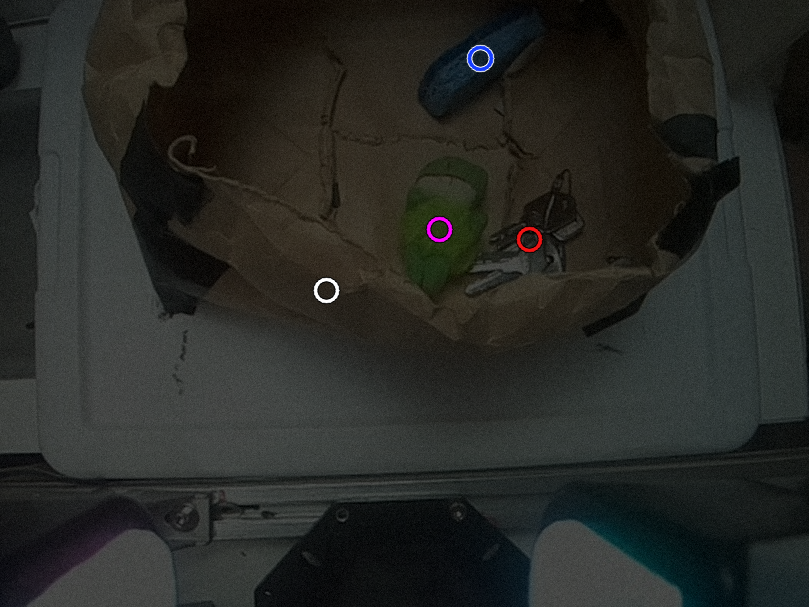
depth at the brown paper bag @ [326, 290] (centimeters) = 16.9
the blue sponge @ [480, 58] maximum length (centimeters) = 7.8
